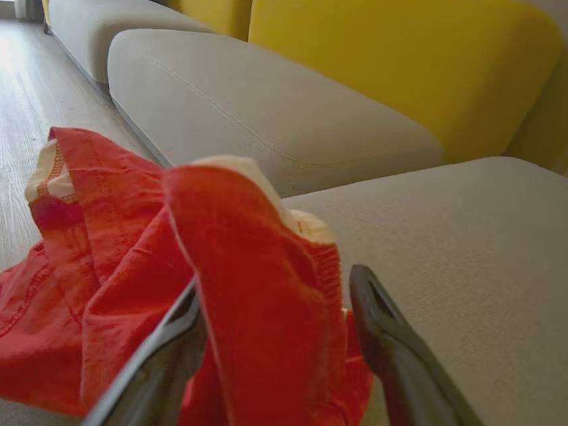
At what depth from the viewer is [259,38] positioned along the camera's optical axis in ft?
4.636

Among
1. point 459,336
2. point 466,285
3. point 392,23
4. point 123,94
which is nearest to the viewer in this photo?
point 459,336

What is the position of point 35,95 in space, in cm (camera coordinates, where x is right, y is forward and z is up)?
(-106.9, 139.9, 50.6)

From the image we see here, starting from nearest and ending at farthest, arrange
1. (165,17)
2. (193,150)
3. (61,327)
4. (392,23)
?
(61,327), (193,150), (392,23), (165,17)

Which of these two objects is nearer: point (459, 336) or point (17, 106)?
point (459, 336)

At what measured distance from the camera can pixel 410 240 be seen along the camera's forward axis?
367 mm

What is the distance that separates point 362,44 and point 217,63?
0.471m

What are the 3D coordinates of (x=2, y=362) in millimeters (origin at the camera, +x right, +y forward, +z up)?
(-127, 142, -67)

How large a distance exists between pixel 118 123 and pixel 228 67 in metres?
0.655

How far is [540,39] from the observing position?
84.2 centimetres

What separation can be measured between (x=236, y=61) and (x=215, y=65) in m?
0.095

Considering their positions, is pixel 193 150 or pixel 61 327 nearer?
pixel 61 327

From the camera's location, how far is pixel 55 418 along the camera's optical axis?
7.00 inches

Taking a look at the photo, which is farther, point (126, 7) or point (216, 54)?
point (126, 7)

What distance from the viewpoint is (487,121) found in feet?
3.042

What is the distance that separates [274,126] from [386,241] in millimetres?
379

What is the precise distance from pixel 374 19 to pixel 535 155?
676mm

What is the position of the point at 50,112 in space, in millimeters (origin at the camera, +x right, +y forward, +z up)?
(-920, 1288, 395)

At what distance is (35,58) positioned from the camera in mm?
1810

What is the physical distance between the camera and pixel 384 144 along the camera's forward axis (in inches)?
28.44

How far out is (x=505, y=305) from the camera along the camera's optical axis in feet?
1.003

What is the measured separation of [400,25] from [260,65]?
1.398 ft

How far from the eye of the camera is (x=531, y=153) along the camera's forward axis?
1.086 m
